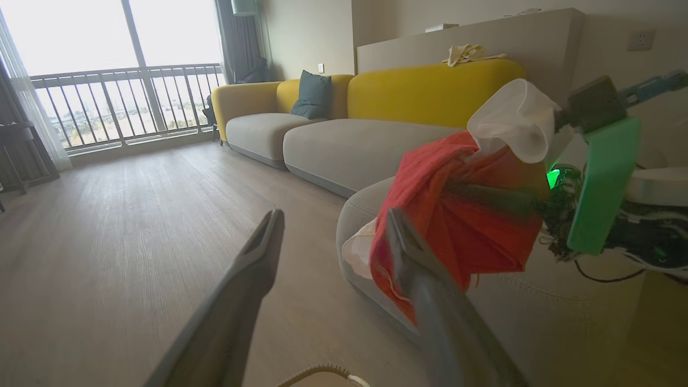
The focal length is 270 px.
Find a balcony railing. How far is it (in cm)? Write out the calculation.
Pixel: (101, 109)
Edges: (127, 68), (133, 138)
Apparent size = sqrt((133 - 127)^2 + (138 - 68)^2) = 70 px
Actual size ≈ 69.2 cm
Distance from the camera = focal length * actual size / apparent size = 270 * 69.2 / 70 = 266.9 cm
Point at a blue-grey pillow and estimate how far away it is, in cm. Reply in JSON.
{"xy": [312, 106], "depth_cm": 186.0}
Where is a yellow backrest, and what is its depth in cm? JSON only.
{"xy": [433, 94], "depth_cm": 130.0}
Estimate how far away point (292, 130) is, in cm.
158.5
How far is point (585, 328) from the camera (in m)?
0.334
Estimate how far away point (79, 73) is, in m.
2.296
